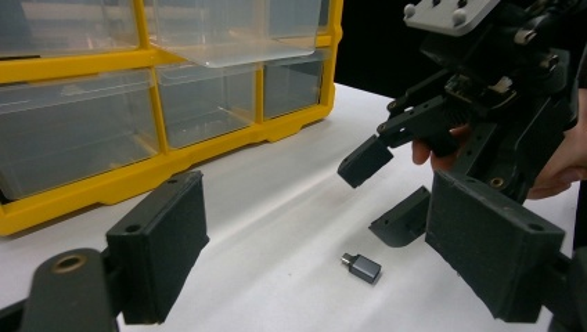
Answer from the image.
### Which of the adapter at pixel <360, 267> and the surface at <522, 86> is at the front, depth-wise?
The surface at <522, 86>

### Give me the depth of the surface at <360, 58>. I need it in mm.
Approx. 1143 mm

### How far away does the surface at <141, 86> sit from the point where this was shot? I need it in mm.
Approx. 242 mm

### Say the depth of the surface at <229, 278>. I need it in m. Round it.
Approx. 0.20 m

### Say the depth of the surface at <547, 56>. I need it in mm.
Approx. 149 mm

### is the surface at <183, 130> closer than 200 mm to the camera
Nope

